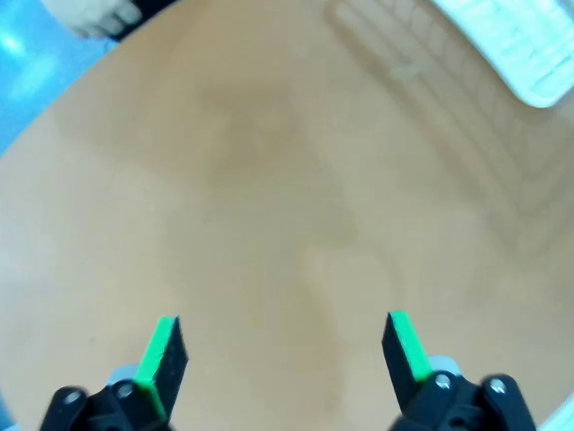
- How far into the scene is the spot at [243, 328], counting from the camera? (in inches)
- The depth is 11 in.
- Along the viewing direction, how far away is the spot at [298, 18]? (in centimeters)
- Close to 32 cm.
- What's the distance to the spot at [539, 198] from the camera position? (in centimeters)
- Estimated at 29 cm.
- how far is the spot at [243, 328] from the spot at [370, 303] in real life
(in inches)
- I'd say 4 in.
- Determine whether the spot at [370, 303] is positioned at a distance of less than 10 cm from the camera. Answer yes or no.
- no
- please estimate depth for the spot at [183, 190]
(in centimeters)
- Around 31 cm.
